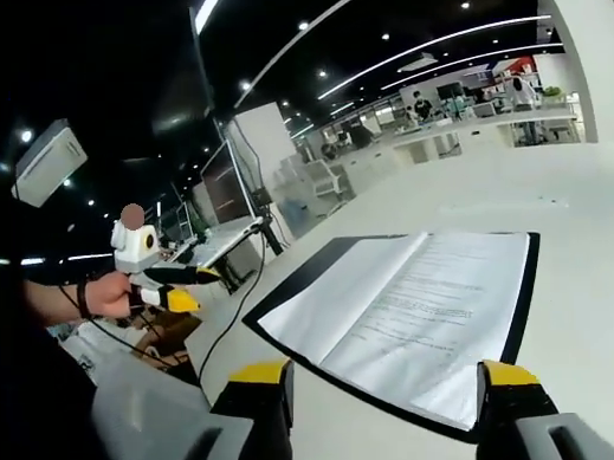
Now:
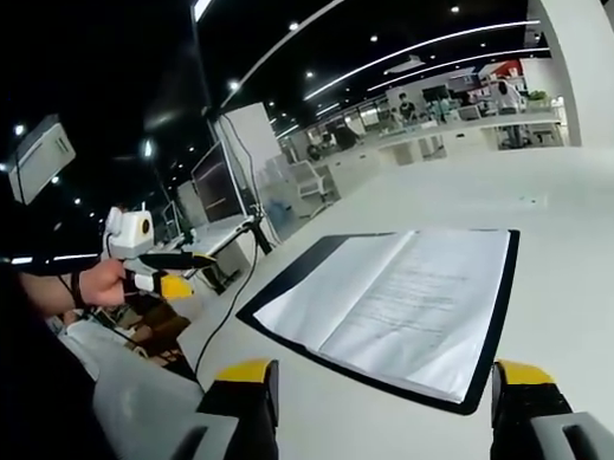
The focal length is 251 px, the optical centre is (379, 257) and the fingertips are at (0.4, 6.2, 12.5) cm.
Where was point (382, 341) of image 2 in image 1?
[388, 357]
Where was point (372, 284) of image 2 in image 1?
[380, 292]
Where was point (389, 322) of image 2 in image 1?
[397, 336]
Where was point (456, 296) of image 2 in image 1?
[470, 308]
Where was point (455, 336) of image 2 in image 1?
[467, 355]
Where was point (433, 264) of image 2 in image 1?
[446, 271]
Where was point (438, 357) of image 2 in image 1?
[447, 379]
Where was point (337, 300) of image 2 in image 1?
[343, 309]
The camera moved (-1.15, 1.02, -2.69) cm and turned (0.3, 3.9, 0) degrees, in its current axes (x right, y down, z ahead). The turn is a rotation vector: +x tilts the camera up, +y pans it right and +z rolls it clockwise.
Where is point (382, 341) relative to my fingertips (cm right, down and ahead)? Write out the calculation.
Match in image 1: (388, 357)
Lens distortion: too large to triangulate
Depth by eye: about 27.6 cm
Right of the camera: about 0.3 cm
Down from the camera: about 9.6 cm
From the fingertips = (right, down, depth) - fingertips = (0.3, 9.6, 27.6) - (0.4, 6.2, 12.5) = (-0.1, 3.4, 15.1) cm
Would closing now pinch that exact spot? no
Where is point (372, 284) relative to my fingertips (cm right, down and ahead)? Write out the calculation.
Match in image 1: (380, 292)
Lens distortion: small
Without the rotation = (380, 292) rotated by (-0.3, -3.9, 0) degrees = (363, 293)
Disparity in x = 363 - 372 = -9 px, too small to triangulate
Depth by eye: about 38.4 cm
Right of the camera = (x - centre x) * depth / focal length = (372 - 379) * 38.4 / 251 = -1.1 cm
Down from the camera = (y - centre y) * depth / focal length = (284 - 257) * 38.4 / 251 = 4.1 cm
From the fingertips = (right, down, depth) - fingertips = (-1.1, 4.1, 38.4) - (0.4, 6.2, 12.5) = (-1.5, -2.1, 25.9) cm
Would closing now pinch that exact spot? no
